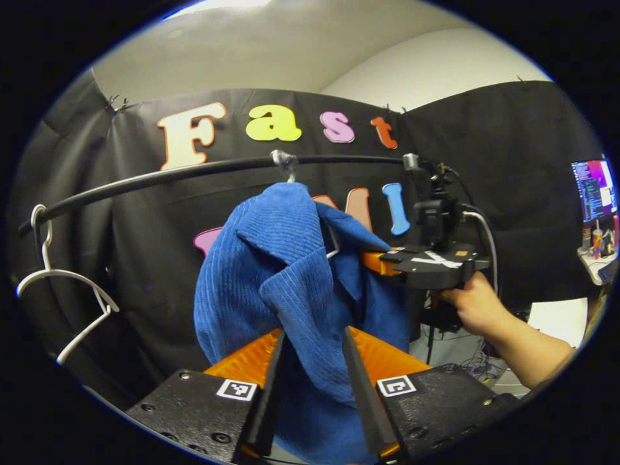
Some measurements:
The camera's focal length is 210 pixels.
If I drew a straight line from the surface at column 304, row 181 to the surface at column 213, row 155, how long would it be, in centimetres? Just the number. 34.3
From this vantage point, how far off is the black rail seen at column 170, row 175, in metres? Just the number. 0.185
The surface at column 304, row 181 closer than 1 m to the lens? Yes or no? Yes.
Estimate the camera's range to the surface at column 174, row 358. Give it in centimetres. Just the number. 42.6
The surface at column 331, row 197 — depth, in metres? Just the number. 0.787
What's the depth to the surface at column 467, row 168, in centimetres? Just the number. 79.7
